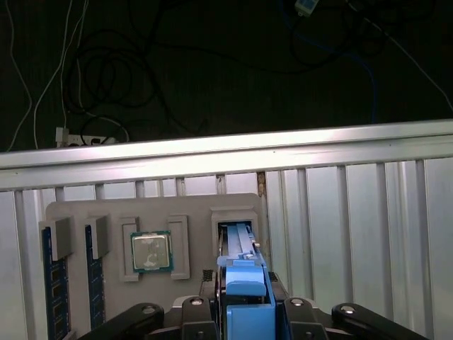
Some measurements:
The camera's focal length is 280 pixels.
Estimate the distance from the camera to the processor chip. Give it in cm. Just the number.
25.5
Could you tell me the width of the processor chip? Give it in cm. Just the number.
3.4
